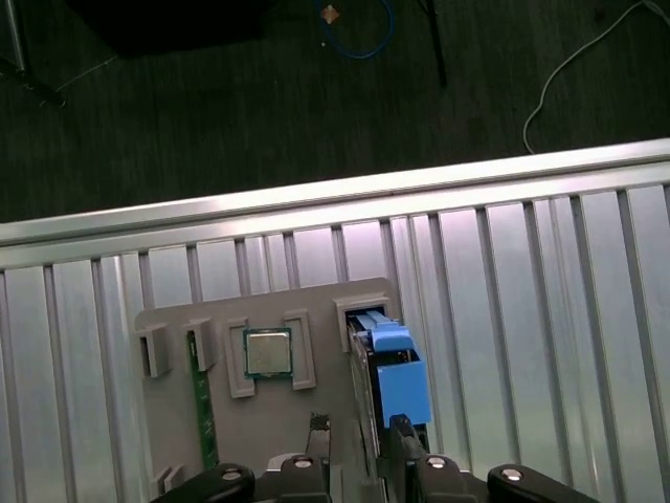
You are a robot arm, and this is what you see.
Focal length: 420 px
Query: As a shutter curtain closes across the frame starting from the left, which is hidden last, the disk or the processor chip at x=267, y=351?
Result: the disk
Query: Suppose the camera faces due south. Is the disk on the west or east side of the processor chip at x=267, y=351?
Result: west
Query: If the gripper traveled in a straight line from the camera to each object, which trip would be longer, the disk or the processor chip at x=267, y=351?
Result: the processor chip
